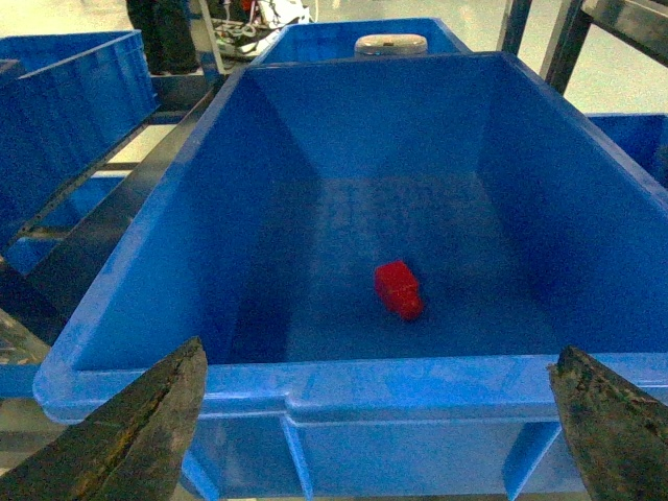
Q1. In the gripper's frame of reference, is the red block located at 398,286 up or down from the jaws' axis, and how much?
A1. 0.157 meters down

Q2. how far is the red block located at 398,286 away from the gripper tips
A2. approximately 0.313 meters

